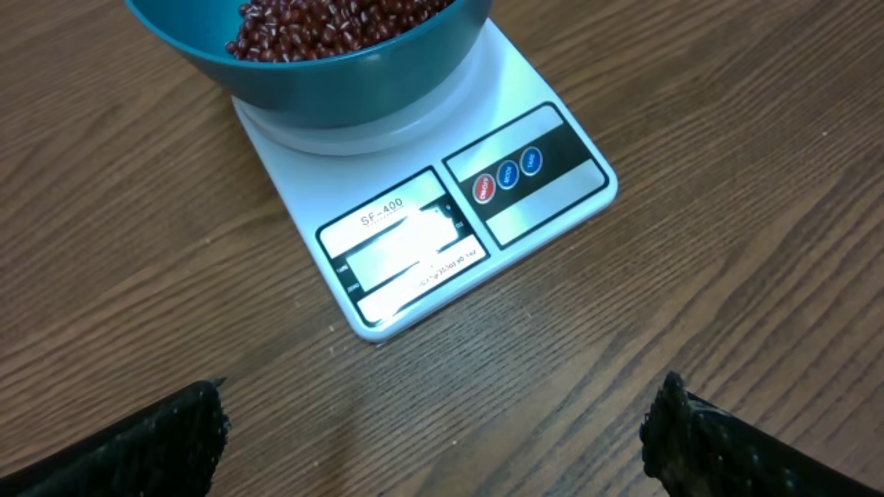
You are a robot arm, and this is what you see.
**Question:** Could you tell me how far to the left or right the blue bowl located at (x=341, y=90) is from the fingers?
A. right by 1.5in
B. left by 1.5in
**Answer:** B

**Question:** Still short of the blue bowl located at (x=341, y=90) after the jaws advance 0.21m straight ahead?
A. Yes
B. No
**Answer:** B

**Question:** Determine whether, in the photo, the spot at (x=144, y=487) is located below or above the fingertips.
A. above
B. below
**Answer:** B

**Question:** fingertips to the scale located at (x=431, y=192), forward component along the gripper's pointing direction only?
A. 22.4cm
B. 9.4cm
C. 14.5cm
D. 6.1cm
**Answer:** C

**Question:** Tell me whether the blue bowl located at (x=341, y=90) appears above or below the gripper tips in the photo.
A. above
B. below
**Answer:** A

